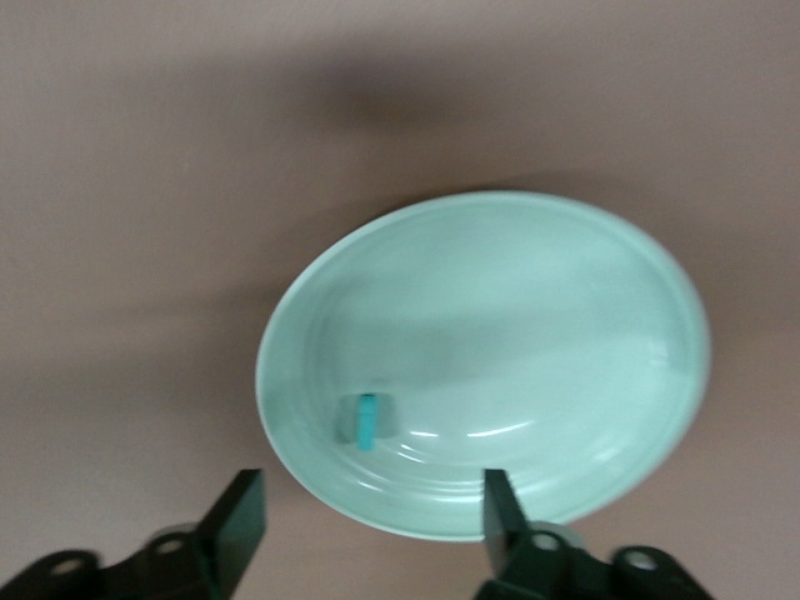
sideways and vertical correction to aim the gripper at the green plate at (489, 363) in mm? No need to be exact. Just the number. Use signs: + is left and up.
[-52, +28]

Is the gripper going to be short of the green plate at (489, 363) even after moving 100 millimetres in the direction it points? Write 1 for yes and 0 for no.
0

